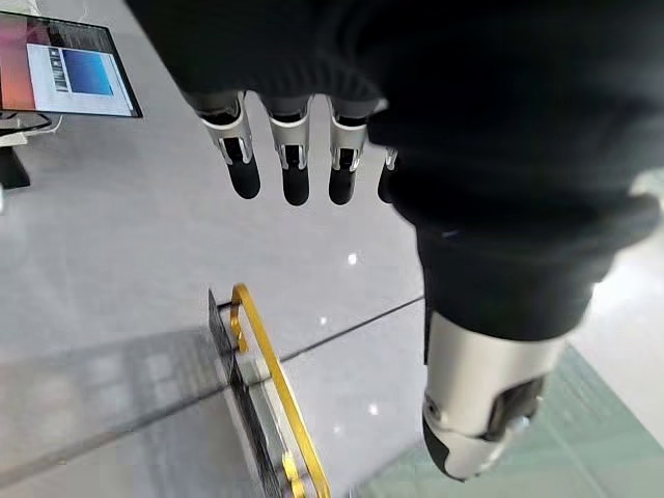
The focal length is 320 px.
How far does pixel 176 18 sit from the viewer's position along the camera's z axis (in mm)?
62

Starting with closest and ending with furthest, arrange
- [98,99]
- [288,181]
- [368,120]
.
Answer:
1. [368,120]
2. [288,181]
3. [98,99]

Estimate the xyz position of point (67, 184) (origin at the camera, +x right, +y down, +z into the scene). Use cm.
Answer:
(-49.1, -15.4, 59.6)

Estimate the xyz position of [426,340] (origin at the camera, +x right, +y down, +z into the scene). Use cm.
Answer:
(2.9, 2.3, 10.3)

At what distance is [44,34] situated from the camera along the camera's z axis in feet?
1.93

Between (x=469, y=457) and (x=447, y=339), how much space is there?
4.5 centimetres

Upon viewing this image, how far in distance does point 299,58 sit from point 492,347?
0.258 ft

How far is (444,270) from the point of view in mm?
77

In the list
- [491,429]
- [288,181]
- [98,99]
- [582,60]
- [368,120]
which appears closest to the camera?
[582,60]

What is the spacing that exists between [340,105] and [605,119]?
8.3cm

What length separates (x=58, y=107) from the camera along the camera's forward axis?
50.5 centimetres

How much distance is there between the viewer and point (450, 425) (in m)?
0.10

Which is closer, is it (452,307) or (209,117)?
(452,307)

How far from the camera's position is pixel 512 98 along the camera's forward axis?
0.158ft

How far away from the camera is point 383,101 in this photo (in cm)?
6.5

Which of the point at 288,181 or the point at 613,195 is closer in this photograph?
the point at 613,195

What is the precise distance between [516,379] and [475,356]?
0.037 feet

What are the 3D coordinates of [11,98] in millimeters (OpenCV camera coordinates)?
(-491, -258, 485)

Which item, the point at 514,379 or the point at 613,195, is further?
the point at 514,379

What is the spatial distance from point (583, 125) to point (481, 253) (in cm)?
2.8

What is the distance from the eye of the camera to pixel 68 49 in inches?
23.16

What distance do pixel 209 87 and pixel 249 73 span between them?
0.01 m

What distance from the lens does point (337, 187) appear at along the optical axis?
174 mm
